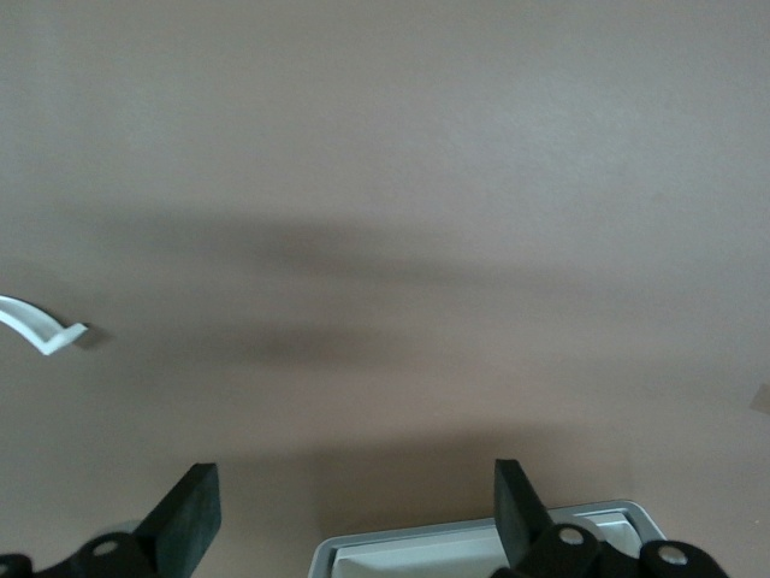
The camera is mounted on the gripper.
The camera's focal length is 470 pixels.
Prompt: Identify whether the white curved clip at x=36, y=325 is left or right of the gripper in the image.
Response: left

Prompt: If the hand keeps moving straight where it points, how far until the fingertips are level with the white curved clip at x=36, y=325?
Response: 8.2 inches

